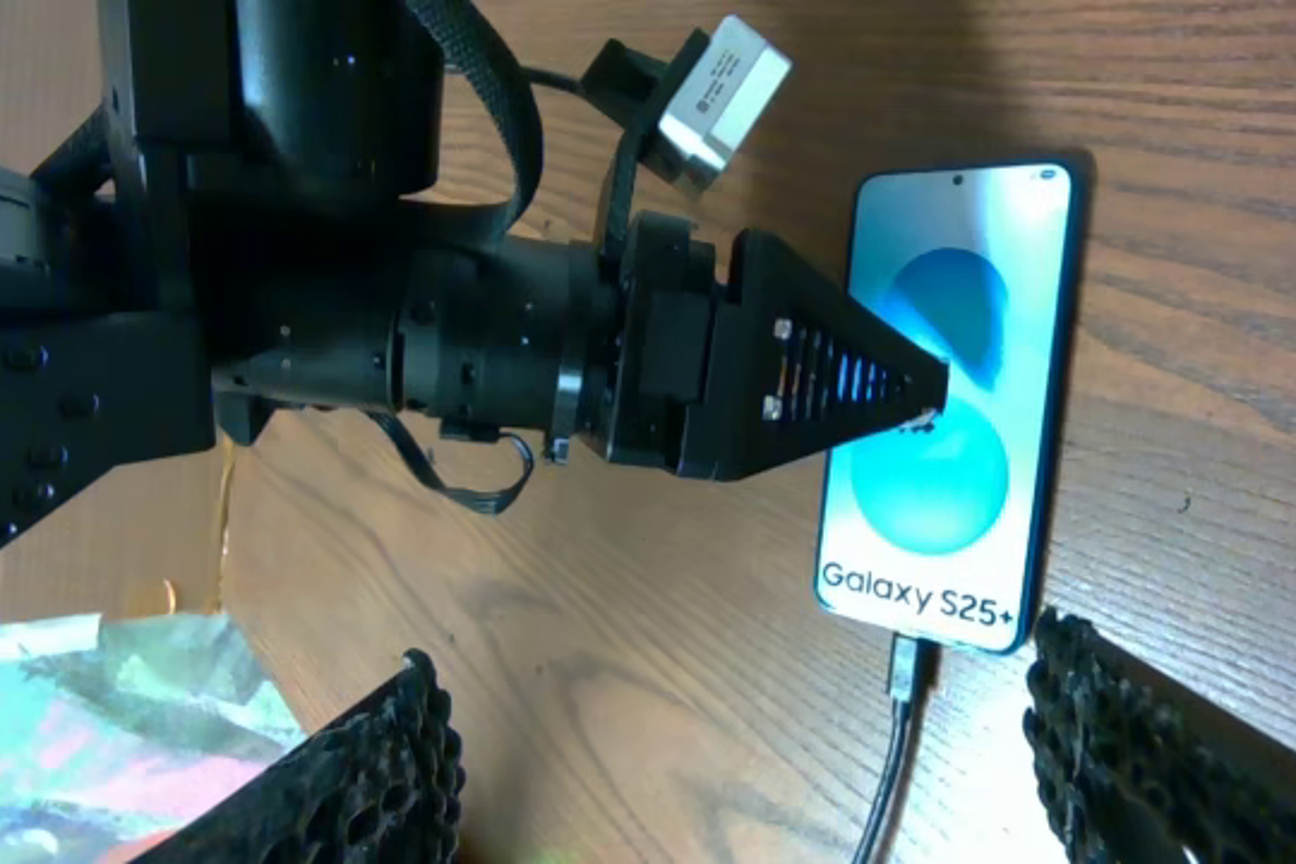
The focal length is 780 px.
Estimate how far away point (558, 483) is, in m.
0.42
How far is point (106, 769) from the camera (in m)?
0.83
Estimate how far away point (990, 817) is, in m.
0.26
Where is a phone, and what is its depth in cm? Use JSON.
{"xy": [970, 231], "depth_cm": 25.4}
